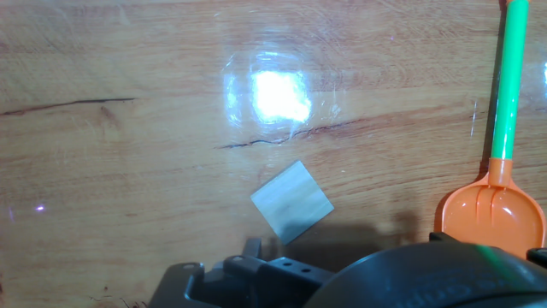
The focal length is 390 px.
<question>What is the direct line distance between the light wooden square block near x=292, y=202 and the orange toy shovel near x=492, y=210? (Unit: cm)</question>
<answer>Roughly 22.3 centimeters</answer>
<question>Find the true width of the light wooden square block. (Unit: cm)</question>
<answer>Roughly 5.9 centimeters</answer>
